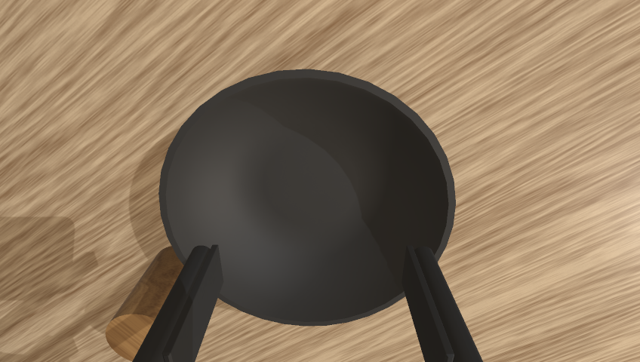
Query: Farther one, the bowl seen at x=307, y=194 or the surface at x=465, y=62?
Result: The bowl seen at x=307, y=194.
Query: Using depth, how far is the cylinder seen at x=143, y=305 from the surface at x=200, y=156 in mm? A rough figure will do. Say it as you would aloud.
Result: Seventy-five millimetres.
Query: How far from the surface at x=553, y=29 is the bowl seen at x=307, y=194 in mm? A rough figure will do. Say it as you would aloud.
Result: One hundred thirty-four millimetres.
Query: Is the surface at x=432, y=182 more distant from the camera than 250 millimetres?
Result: No.
